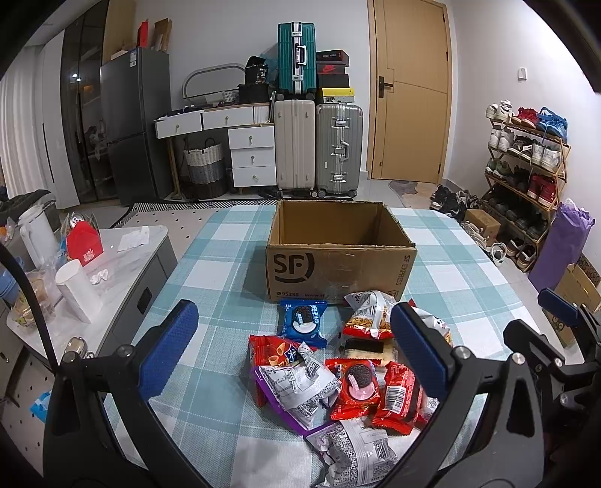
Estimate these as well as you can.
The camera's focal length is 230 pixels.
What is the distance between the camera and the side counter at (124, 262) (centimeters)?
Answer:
Its depth is about 63.3 centimeters.
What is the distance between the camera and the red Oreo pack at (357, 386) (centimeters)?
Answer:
Its depth is about 22.9 centimeters.
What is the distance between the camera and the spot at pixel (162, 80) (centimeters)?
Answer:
Its depth is about 178.4 centimeters.
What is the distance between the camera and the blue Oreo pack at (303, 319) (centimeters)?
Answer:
Its depth is about 32.6 centimeters.
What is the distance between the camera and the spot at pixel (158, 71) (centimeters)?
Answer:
Its depth is about 165.3 centimeters.
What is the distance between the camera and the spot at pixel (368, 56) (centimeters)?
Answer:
Its depth is about 207.9 centimeters.
